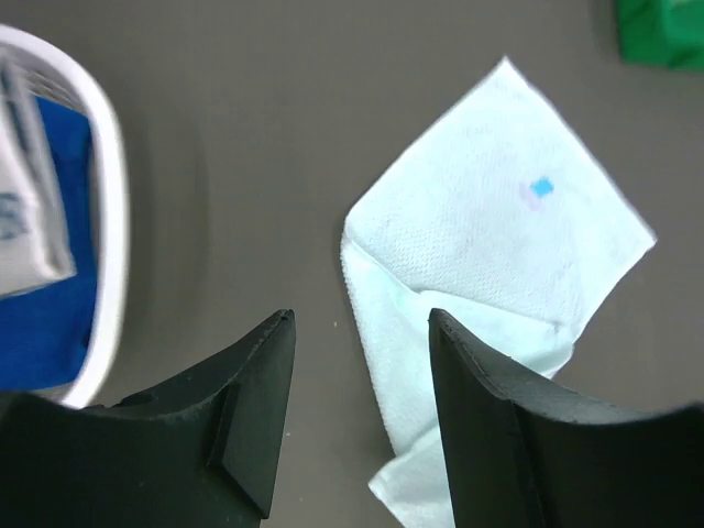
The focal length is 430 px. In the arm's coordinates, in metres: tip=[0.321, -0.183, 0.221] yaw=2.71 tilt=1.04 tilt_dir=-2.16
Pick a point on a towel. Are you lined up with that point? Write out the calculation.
Towel: pixel (497, 224)
Where the gripper would land if it went straight down: (299, 324)
Gap right in the picture ≈ 0.179 m
Gap up in the picture ≈ 0.089 m
Picture right, in the arm's axes = (cos(yaw), sin(yaw)) = (cos(2.71), sin(2.71)) = (-0.908, 0.418)
Picture up, in the arm's axes = (-sin(yaw), cos(yaw)) = (-0.418, -0.908)
Move = gap right × picture right + gap up × picture up = 0.179 × (-0.908, 0.418) + 0.089 × (-0.418, -0.908) = (-0.200, -0.006) m
New position = tip + move = (0.321, -0.183) + (-0.200, -0.006) = (0.121, -0.189) m
Distance to move = √((-0.200)² + (-0.006)²) = 0.200 m
Lined up (within 0.02 m)? 0.200 ≥ 0.02, so no
